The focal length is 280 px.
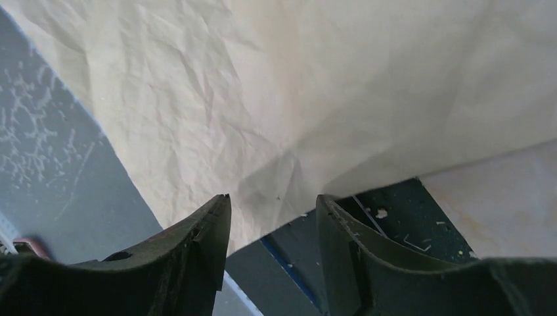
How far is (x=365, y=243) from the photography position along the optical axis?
83 mm

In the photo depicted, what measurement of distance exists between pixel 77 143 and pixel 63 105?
33mm

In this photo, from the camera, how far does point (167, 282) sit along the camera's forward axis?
0.064m

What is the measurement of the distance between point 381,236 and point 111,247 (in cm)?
30.1

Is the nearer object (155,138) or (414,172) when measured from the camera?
(414,172)

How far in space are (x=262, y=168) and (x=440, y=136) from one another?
87mm

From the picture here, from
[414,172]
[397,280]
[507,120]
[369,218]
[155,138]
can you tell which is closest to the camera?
[397,280]

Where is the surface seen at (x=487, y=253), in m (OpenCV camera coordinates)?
(0.096, 0.043, 0.129)

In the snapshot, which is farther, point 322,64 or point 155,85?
point 155,85

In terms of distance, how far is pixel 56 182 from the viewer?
29.2 cm

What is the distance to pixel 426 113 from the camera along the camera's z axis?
0.374 feet

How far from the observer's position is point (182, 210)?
7.51 inches

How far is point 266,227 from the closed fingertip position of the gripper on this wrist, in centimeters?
3.3

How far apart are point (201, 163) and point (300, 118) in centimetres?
7.0

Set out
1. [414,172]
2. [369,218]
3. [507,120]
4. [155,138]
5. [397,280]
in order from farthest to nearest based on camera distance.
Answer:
[155,138], [369,218], [414,172], [507,120], [397,280]

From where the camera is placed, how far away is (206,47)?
0.475 ft

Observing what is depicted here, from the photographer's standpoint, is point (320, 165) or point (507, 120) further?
point (320, 165)

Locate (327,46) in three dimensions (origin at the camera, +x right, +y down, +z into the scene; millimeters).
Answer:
(21, -48, 120)

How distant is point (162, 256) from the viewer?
0.069 m

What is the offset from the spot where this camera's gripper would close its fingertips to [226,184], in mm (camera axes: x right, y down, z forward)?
(-27, -6, 21)

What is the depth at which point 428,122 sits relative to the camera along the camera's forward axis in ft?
0.378

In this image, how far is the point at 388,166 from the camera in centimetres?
13.2

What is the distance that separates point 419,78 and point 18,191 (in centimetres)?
45.5

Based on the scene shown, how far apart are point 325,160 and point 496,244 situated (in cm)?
8.4

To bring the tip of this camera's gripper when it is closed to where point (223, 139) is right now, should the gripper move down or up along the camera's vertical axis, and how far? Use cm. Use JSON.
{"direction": "up", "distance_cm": 3.2}

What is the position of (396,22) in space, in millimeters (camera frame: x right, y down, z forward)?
(44, -51, 105)

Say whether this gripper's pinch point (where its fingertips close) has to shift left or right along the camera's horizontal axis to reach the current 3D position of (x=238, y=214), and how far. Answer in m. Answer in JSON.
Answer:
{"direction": "left", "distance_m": 0.021}
